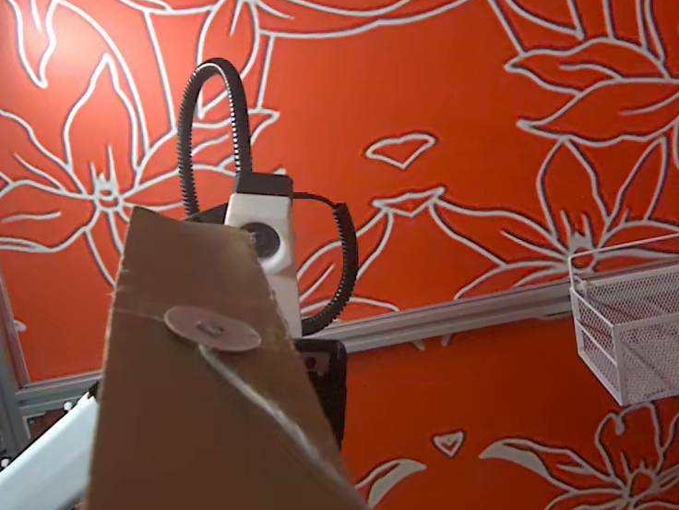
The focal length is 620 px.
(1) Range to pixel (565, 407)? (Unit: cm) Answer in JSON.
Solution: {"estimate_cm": 81.0}
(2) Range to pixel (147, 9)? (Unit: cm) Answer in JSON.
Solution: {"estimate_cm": 72.9}
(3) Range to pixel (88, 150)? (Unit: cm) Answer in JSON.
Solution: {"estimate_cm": 77.0}
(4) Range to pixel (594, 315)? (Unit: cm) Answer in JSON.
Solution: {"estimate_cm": 68.6}
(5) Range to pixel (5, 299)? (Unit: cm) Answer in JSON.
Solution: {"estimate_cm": 81.8}
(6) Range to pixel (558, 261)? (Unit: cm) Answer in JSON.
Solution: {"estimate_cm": 76.9}
